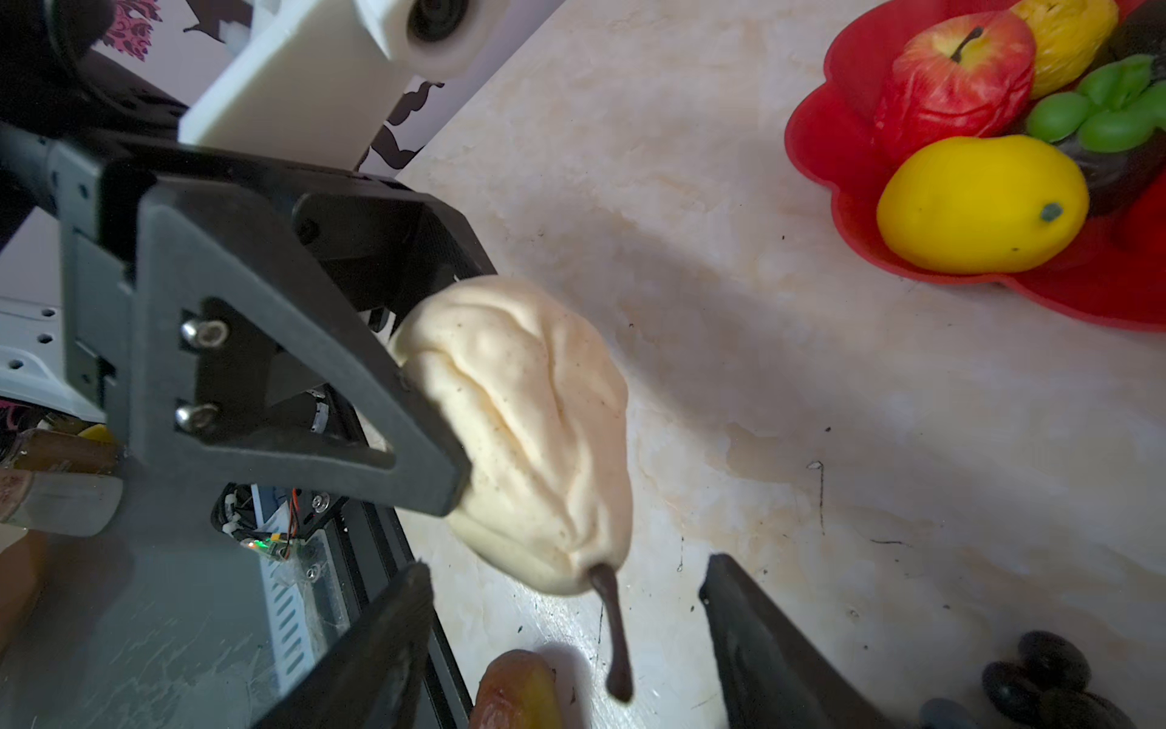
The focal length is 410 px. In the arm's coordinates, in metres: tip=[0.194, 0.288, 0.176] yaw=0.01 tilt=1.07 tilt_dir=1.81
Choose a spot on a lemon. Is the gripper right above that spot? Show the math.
Lemon: pixel (985, 203)
Spot straight below the gripper: (570, 583)
Gap right in the image ≈ 0.161 m
Gap up in the image ≈ 0.136 m
Image right, in the arm's axes = (cos(yaw), sin(yaw)) = (cos(0.01), sin(0.01)) = (1.000, 0.010)
Image up, in the arm's axes = (-sin(yaw), cos(yaw)) = (-0.010, 1.000)
Move = gap right · image right + gap up · image up = 0.161 · (1.000, 0.010) + 0.136 · (-0.010, 1.000) = (0.160, 0.138) m
Goal = tip + move = (0.194, 0.288) + (0.160, 0.138) = (0.354, 0.426) m
Distance to move = √(0.160² + 0.138²) = 0.211 m
Lined up (within 0.02 m)? 0.211 ≥ 0.02, so no
